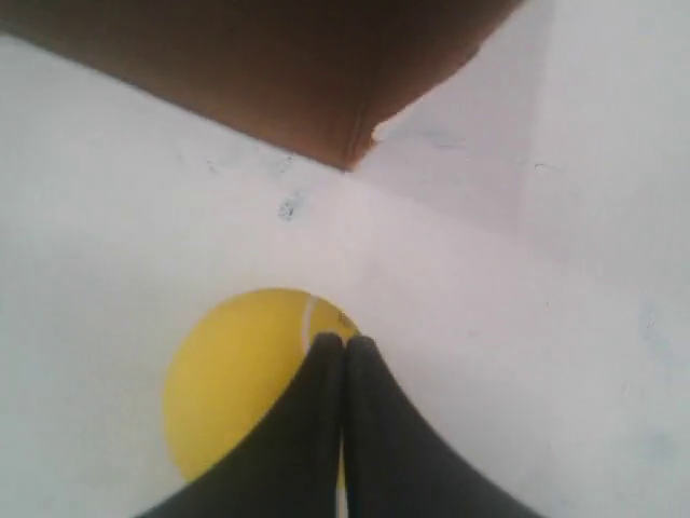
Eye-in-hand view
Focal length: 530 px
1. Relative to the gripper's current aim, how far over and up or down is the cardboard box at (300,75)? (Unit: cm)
It needs 1.5 centimeters to the left and 5.8 centimeters up.
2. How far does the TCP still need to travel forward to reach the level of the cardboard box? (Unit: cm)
Estimated 11.6 centimeters.
